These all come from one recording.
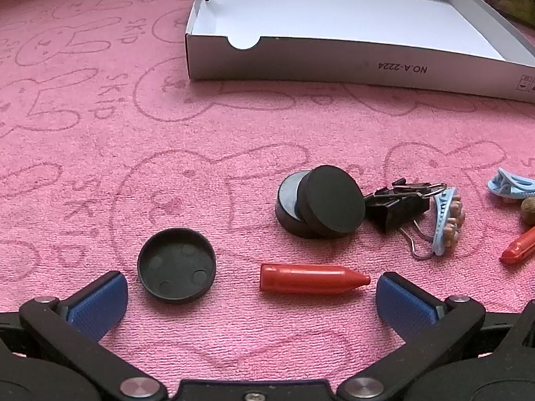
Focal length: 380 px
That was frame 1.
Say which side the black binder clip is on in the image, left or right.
Right

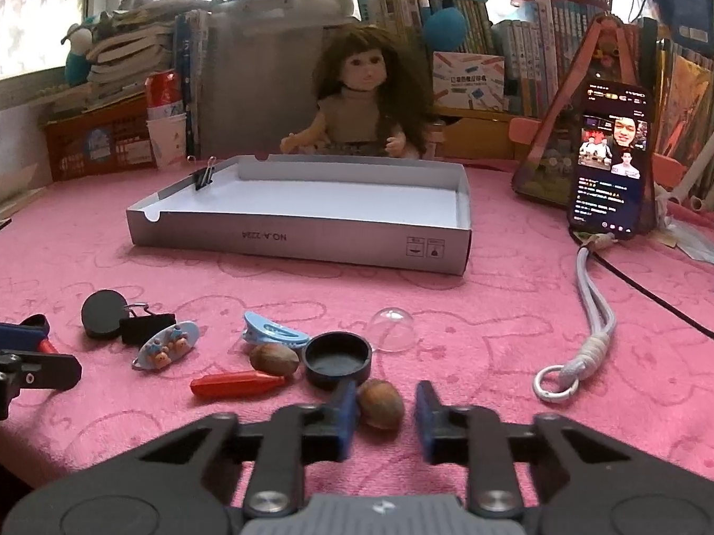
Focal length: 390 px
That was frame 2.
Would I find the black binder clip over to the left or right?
Left

